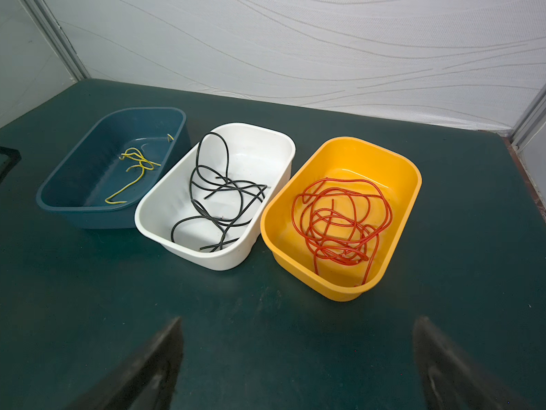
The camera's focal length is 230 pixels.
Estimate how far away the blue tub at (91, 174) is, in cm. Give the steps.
True span ≈ 24.9 cm
Edges: (74, 225), (158, 107)
Span in pixels = √((158 - 74)² + (225 - 107)²) = 145 px
Distance from the camera = focal length · true span / span in pixels = 230 · 24.9 / 145 = 39.5 cm
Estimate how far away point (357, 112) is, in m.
0.598
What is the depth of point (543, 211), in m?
0.389
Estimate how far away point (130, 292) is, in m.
0.306
